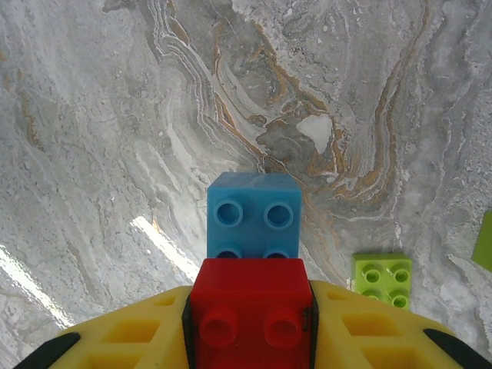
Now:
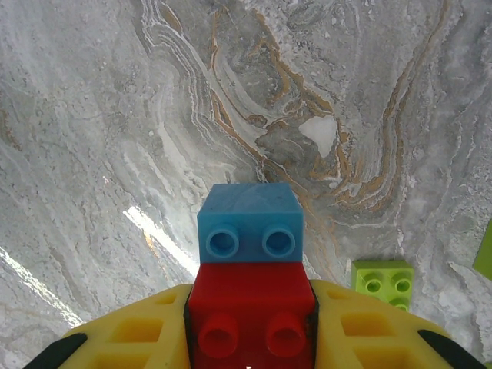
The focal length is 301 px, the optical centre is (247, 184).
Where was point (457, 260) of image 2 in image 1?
[455, 252]
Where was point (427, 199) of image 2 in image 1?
[421, 192]
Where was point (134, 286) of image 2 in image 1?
[143, 279]
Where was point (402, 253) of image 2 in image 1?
[400, 245]
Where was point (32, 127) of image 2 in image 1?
[55, 130]
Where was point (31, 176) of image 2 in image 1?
[53, 175]
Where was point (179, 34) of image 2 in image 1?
[186, 45]
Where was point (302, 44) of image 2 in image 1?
[297, 50]
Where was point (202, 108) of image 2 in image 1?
[207, 109]
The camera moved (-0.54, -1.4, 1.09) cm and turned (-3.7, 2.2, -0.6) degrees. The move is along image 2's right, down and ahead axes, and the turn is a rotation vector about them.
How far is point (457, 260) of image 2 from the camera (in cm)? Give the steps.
Match in image 1: (455, 252)
Lens distortion: small
Without the rotation = (455, 252) rotated by (3.7, -2.2, 0.6) degrees = (435, 232)
Parallax in y = 232 - 260 = -28 px
Pixels from centre = 232 - 184 = 48 px
Depth = (focal length * move down - pixels from centre * move ahead) / parallax = (301 * (-1.4) - 48 * 1.09) / (-28) = (-421.4 - 52.32) / (-28) = -473.72 / (-28) = 16.9 cm
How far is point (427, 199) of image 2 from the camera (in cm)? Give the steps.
Match in image 1: (421, 192)
Lens distortion: small
Without the rotation = (421, 192) rotated by (3.7, -2.2, 0.6) degrees = (406, 174)
Parallax in y = 174 - 199 = -25 px
Pixels from centre = 174 - 184 = -10 px
Depth = (focal length * move down - pixels from centre * move ahead) / parallax = (301 * (-1.4) - (-10) * 1.09) / (-25) = (-421.4 - (-10.9)) / (-25) = -410.5 / (-25) = 16.4 cm
